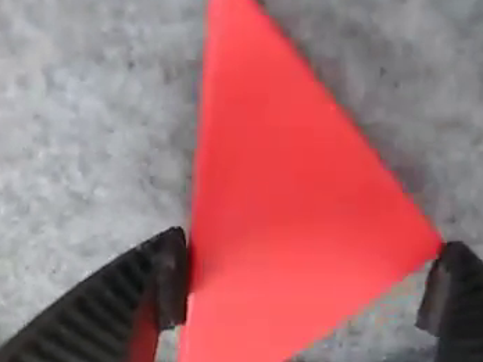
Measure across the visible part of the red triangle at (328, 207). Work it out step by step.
Physical span ≈ 4.4 cm
Edges: (193, 196), (424, 216)
Span in pixels = sqrt((424 - 193)^2 + (216 - 196)^2) = 232 px
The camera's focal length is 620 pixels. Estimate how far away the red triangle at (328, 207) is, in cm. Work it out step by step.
Depth = focal length * physical span / span in pixels = 620 * 4.4 / 232 = 11.8 cm
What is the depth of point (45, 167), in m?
0.123
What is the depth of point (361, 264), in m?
0.118
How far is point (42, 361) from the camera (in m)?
0.090
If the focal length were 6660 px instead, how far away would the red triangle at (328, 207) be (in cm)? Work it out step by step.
Depth = focal length * physical span / span in pixels = 6660 * 4.4 / 232 = 126.3 cm
